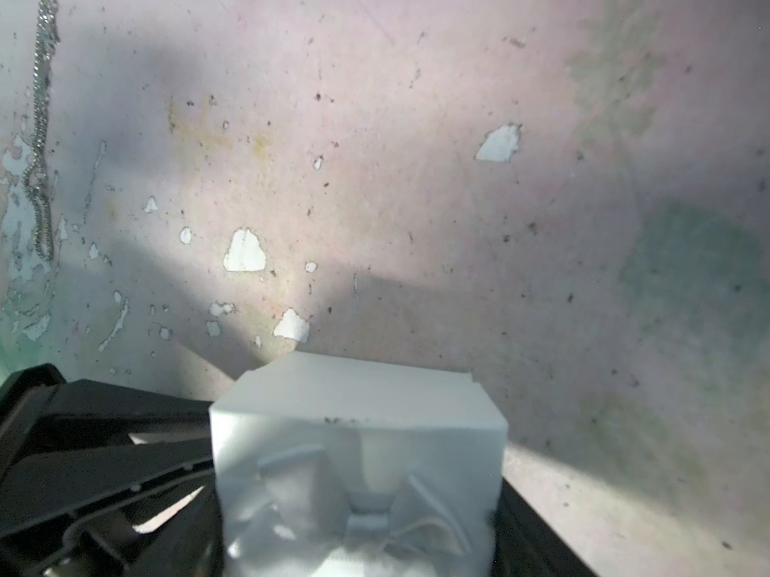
jaw tip to the lid seen at (359, 474) distance: 2.5cm
